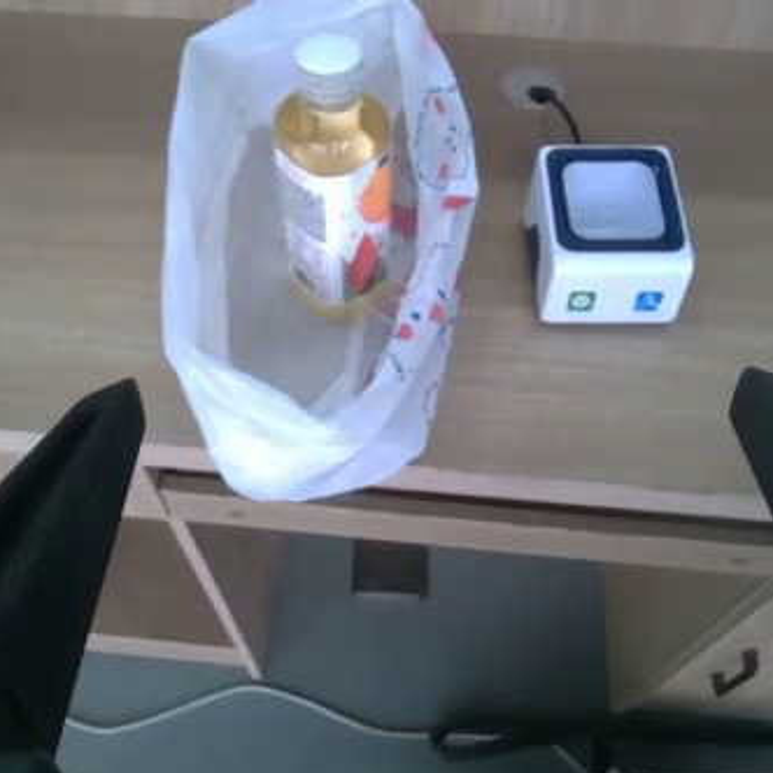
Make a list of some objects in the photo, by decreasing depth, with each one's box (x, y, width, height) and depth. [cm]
- white scanner box: [524, 144, 170, 180], 49.3 cm
- clear juice bottle: [275, 33, 116, 284], 41.7 cm
- white plastic bag: [163, 0, 317, 501], 38.5 cm

